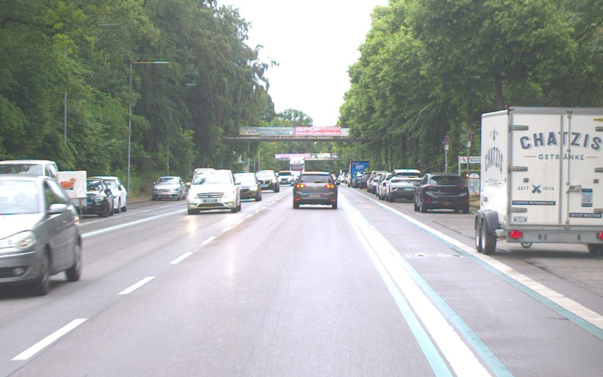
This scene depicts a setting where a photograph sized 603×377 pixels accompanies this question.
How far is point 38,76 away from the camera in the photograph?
5981 centimetres

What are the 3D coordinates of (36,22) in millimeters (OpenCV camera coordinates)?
(-9177, -5713, 52562)

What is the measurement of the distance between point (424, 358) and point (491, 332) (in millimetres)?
2015

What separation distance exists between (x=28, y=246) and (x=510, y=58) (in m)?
40.0

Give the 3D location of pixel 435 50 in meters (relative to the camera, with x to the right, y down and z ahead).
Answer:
(6.20, -6.36, 70.14)

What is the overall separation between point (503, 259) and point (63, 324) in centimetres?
1246

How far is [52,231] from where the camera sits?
18.2m

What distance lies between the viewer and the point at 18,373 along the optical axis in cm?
1100

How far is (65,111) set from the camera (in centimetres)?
6278

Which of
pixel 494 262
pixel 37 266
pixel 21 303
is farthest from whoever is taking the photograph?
pixel 494 262

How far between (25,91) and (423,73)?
19632 mm

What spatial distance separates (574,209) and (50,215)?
10171 millimetres

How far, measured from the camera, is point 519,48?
2197 inches

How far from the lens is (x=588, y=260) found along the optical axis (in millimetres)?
25740

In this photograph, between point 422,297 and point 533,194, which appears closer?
point 422,297

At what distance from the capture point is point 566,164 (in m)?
25.3

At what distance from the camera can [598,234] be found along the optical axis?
83.3 feet

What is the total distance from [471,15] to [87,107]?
20.0 m

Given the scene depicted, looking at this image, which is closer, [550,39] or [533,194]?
[533,194]

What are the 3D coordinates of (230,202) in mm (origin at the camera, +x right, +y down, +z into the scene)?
(-2512, 496, 54074)

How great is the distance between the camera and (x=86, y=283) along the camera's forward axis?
798 inches

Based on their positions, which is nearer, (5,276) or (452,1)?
(5,276)

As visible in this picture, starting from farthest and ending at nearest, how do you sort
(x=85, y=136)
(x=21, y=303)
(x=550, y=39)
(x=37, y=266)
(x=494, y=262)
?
(x=85, y=136) → (x=550, y=39) → (x=494, y=262) → (x=37, y=266) → (x=21, y=303)
